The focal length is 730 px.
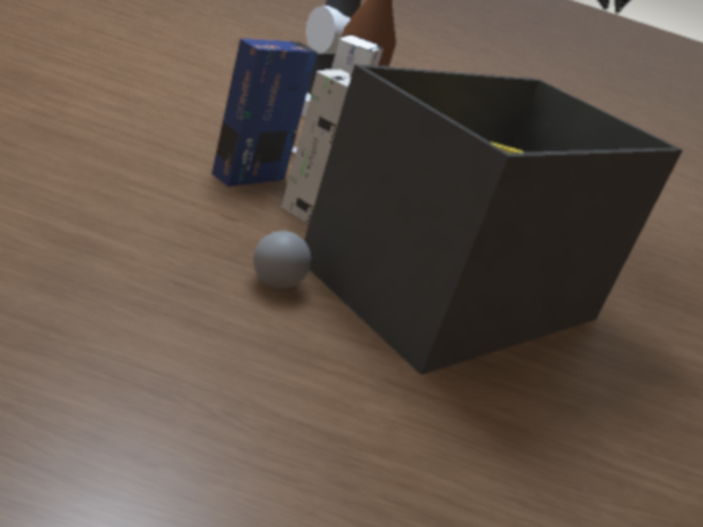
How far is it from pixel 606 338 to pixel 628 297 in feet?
0.455

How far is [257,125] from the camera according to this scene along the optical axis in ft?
2.880

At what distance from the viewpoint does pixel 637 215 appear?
2.563 ft

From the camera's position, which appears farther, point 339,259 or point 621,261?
point 621,261

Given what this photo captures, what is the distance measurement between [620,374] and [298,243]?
0.365 m

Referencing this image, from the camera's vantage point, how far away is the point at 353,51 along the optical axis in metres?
0.864

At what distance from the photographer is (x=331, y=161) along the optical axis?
732mm

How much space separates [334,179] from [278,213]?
6.36 inches

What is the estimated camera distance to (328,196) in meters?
0.742

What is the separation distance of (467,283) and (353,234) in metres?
0.137

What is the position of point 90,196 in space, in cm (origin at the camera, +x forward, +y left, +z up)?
(78.6, 27.9, 7.2)

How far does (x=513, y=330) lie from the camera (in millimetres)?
743

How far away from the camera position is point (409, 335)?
0.678 metres

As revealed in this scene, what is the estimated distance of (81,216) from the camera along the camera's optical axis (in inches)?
29.31

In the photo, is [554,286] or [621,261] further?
[621,261]

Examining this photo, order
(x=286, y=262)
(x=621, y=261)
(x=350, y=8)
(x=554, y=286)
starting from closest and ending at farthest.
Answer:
(x=286, y=262), (x=554, y=286), (x=621, y=261), (x=350, y=8)

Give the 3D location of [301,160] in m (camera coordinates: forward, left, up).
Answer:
(0.853, 0.058, 0.121)
